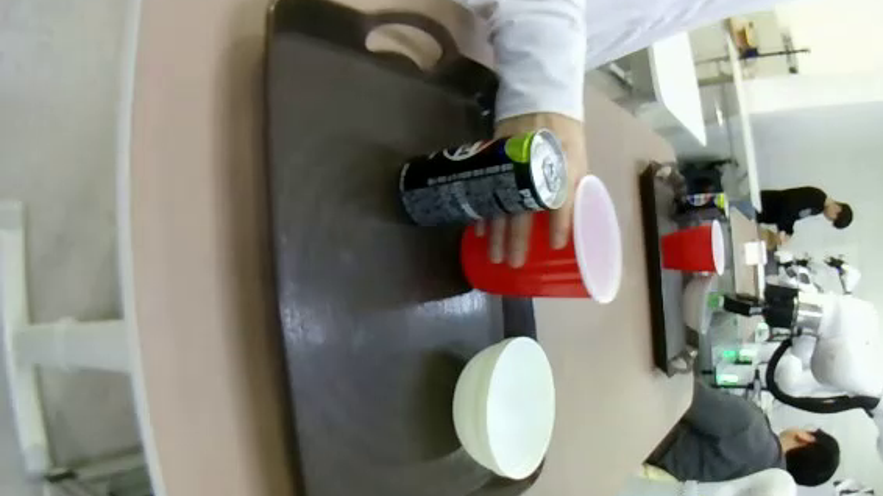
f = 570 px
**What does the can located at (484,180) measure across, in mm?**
About 53 mm.

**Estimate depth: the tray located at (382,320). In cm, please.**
About 40.1 cm.

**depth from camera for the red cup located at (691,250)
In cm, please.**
About 86.1 cm.

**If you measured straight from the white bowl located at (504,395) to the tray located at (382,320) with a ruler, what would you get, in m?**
About 0.106 m.

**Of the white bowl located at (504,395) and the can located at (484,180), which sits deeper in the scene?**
The white bowl.

